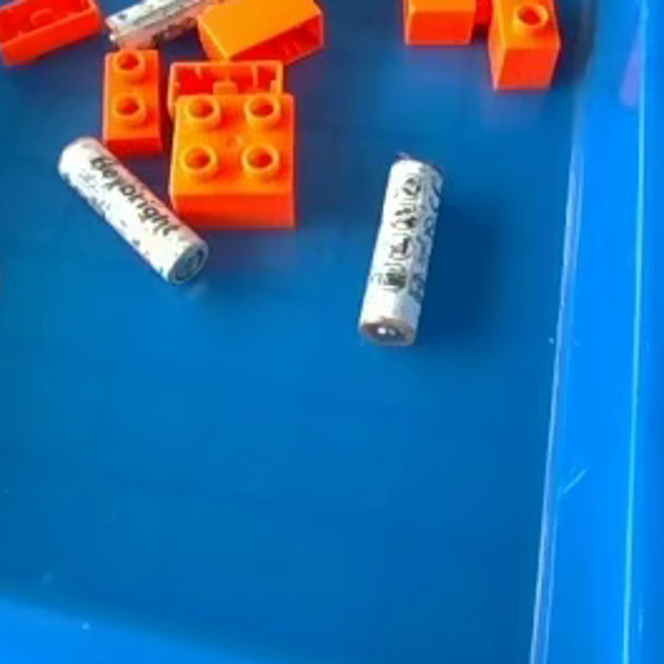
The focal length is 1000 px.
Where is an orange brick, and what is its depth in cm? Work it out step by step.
Position in the image: (271, 23)
Edges: (209, 54), (315, 3)
Size in the image = √((315 − 209)² + (54 − 3)²) = 118 px
Actual size ≈ 3.2 cm
Depth = focal length × actual size ÷ size in the image = 1000 × 3.2 ÷ 118 = 27.1 cm
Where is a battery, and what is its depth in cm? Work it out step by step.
Position in the image: (88, 164)
Edges: (68, 144), (197, 274)
Size in the image = √((197 − 68)² + (274 − 144)²) = 183 px
Actual size ≈ 4.8 cm
Depth = focal length × actual size ÷ size in the image = 1000 × 4.8 ÷ 183 = 26.2 cm
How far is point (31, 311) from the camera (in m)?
0.24
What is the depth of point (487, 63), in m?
0.27
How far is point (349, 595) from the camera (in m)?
0.21
